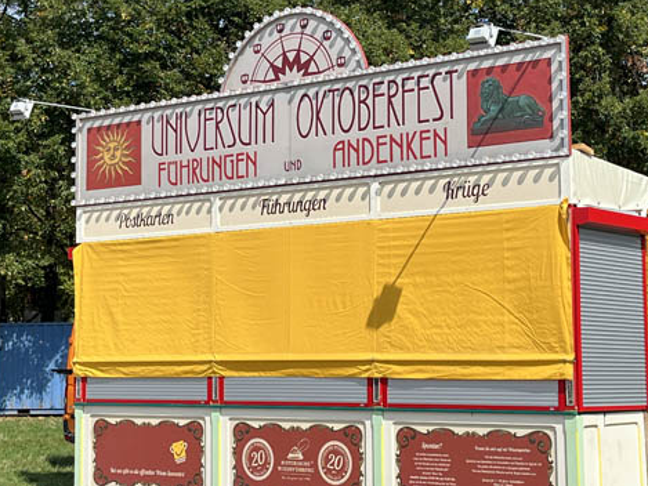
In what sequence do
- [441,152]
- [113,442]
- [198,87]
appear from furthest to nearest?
[198,87], [113,442], [441,152]

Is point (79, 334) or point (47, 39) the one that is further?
point (47, 39)

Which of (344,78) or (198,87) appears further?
(198,87)

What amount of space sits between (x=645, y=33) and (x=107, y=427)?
16587 millimetres

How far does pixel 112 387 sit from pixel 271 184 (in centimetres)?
310

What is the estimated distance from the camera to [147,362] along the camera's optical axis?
13743 mm

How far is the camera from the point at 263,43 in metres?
13.5

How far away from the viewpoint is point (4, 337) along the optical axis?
34497mm

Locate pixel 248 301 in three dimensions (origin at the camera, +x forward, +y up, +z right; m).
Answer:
(13.06, -0.61, -0.79)

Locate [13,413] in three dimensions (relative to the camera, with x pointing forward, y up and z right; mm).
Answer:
(33987, -4608, -8396)

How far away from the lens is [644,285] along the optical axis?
1183 cm

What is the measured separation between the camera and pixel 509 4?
28780 mm

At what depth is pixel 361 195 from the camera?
12376 millimetres

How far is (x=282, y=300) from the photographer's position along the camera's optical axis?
12.8 metres

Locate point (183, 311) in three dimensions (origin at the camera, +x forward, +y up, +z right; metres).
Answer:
(13.55, -0.74, -1.52)

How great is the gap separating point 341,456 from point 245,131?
352cm

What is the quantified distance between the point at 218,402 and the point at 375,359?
6.50 feet

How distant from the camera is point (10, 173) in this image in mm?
30269

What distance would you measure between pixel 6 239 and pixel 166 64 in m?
6.26

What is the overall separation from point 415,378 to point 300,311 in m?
1.50

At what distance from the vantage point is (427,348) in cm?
1179

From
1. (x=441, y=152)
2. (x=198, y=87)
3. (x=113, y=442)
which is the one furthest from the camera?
(x=198, y=87)

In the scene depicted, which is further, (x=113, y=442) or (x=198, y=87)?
(x=198, y=87)
